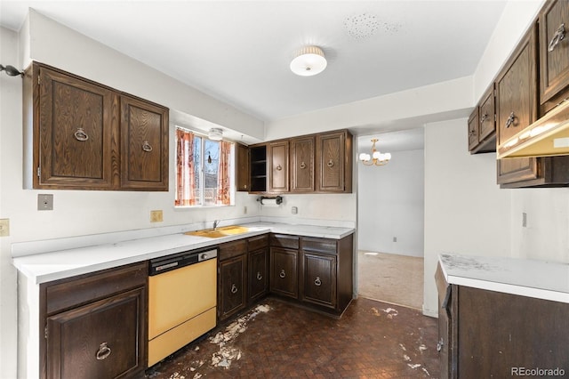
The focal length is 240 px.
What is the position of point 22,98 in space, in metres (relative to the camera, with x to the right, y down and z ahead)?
(-1.81, -0.63, 1.66)

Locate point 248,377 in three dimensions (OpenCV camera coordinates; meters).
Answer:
(-0.27, 1.42, 1.81)

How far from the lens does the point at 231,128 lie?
304 centimetres

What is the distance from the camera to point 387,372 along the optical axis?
6.15 feet

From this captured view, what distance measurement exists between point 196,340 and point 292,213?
2069 millimetres

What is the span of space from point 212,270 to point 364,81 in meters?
2.39

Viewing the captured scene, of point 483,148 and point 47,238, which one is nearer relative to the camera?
point 47,238

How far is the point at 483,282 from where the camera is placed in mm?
1275

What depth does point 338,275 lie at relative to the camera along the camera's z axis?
8.92 ft

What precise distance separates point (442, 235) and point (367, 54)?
2085 millimetres

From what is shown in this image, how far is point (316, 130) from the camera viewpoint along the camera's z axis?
125 inches

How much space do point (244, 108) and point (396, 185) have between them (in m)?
4.08

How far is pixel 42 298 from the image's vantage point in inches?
52.2

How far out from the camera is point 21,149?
5.45ft

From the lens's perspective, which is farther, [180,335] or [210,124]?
[210,124]

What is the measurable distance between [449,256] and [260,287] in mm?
2100

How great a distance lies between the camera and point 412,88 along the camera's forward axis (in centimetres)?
253

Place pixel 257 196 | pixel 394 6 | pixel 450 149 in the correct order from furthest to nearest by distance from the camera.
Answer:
pixel 257 196 > pixel 450 149 > pixel 394 6

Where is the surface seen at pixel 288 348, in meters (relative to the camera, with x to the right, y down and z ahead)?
(0.04, 1.44, 2.16)

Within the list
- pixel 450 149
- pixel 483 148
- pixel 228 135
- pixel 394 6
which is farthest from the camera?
pixel 228 135

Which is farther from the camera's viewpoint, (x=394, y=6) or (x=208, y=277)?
(x=208, y=277)

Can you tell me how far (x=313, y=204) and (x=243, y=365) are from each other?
2.17 m

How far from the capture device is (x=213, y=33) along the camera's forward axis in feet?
5.50
